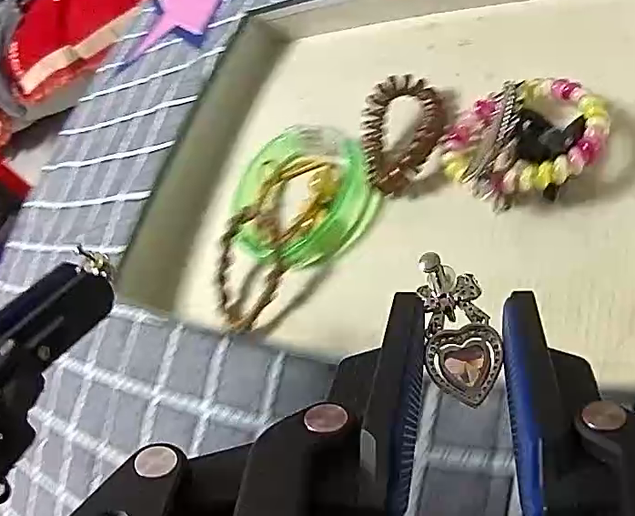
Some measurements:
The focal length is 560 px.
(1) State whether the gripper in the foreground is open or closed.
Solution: Partly open
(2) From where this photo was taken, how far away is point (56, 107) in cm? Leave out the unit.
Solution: 170.8
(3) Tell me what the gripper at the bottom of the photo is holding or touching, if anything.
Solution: A silver-coloured piece of jewellery with a heart-shaped drop is between its jaws.
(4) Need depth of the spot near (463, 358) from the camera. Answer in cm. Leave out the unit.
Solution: 12.3
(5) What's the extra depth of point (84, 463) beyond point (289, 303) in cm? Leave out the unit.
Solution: 4.7
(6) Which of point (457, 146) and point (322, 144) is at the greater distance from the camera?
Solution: point (322, 144)
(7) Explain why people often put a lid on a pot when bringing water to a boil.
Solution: A lid traps heat and steam, so the water boils sooner and uses less energy.
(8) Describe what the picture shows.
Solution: Black robotic grippers are working over a grey checked cloth beside a shallow, pale tray of bracelets and hair ties, with one gripper's jaws around a heart-shaped piece of jewellery.
